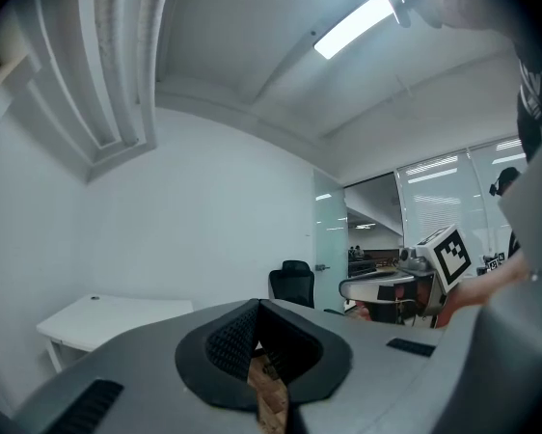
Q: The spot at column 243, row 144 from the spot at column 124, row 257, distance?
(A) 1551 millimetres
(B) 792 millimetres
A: (A)
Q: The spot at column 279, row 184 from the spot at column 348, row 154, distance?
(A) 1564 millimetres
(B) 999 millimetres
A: (A)
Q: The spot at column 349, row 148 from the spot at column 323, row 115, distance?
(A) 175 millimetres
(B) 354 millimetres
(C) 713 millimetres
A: (C)
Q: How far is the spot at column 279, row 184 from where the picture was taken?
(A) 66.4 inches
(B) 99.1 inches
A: (A)
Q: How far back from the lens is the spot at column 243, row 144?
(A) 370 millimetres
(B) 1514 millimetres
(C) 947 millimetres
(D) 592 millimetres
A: (B)
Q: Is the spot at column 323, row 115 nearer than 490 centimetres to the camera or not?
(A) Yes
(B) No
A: (A)
